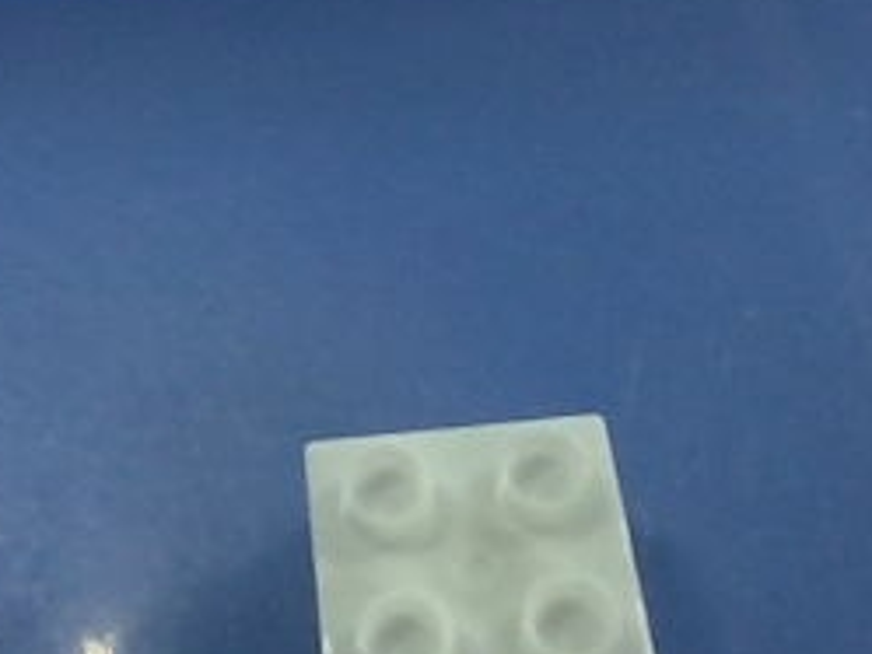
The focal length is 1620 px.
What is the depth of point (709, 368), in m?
0.198
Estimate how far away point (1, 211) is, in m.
0.214
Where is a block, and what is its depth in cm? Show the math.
Location: (474, 561)
Opposite edges: (320, 596), (634, 569)
Size in the image = √((634 - 320)² + (596 - 569)²) = 315 px
True size ≈ 3.1 cm
Distance from the camera = focal length · true size / size in the image = 1620 · 3.1 / 315 = 15.9 cm
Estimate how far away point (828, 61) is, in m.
0.226
